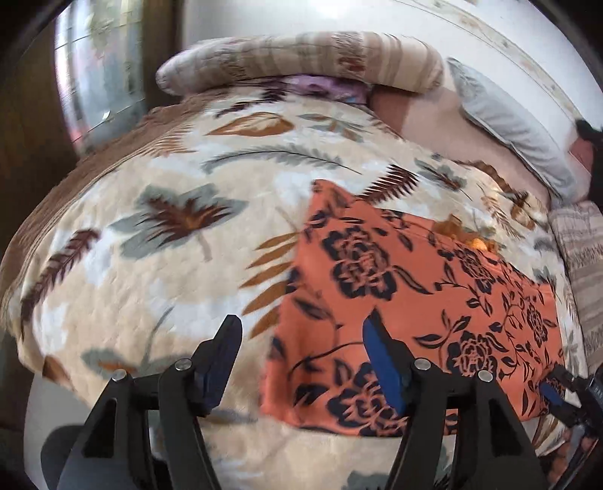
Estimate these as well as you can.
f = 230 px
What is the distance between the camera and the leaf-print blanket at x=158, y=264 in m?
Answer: 0.192 metres
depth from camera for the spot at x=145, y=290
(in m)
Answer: 0.176 metres
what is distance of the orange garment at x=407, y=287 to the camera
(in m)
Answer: 0.201 metres
